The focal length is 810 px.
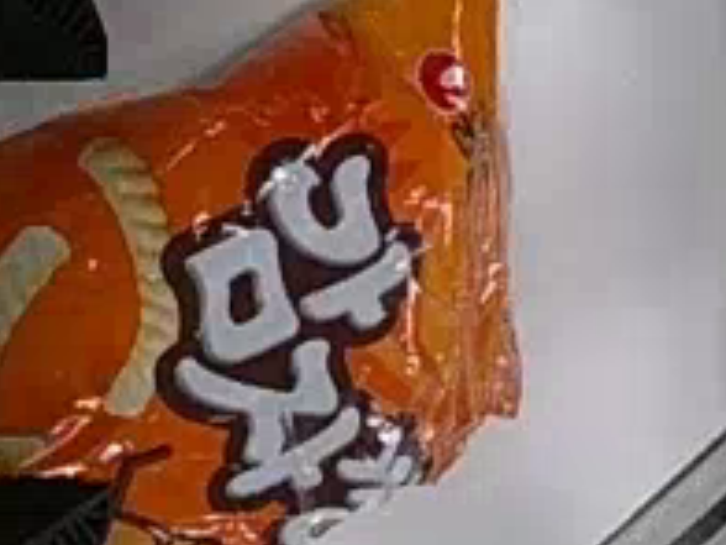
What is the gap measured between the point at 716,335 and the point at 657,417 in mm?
66

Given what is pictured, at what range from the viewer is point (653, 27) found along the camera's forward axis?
11.90 inches

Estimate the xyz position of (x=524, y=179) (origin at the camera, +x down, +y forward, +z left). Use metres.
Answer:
(-0.036, 0.313, -0.063)

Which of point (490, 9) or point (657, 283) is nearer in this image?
point (490, 9)

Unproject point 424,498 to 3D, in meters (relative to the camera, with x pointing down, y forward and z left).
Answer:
(0.117, 0.415, -0.032)

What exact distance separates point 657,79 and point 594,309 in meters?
0.125

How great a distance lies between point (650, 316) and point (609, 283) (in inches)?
2.23

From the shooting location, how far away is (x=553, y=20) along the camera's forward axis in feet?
0.898

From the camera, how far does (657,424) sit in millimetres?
524

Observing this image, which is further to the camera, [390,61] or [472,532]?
[472,532]

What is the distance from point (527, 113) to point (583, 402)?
213 mm

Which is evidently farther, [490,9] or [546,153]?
[546,153]

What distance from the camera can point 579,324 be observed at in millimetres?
400

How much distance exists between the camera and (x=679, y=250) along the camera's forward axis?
16.13 inches

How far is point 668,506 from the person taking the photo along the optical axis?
10.162 feet

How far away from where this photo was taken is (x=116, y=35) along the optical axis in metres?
0.203

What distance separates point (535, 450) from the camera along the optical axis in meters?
0.451
